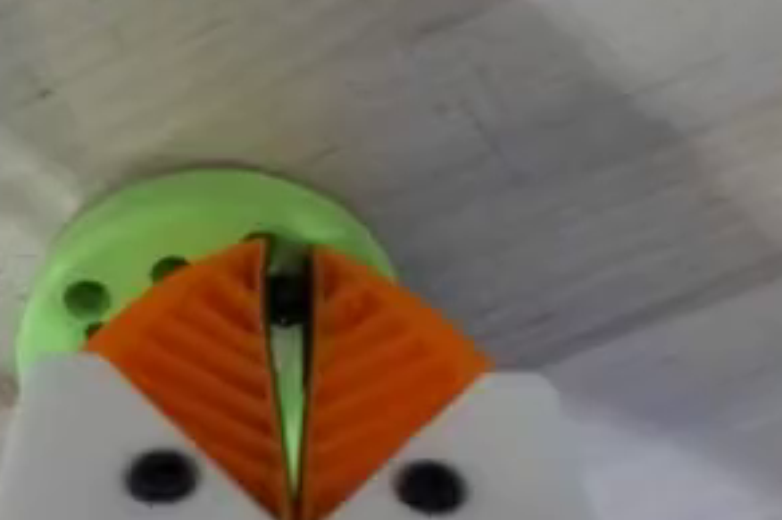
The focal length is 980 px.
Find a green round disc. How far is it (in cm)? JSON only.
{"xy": [186, 215], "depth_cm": 20.0}
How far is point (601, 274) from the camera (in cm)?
22.9
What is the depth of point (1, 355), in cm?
23.7
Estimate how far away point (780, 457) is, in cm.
25.6
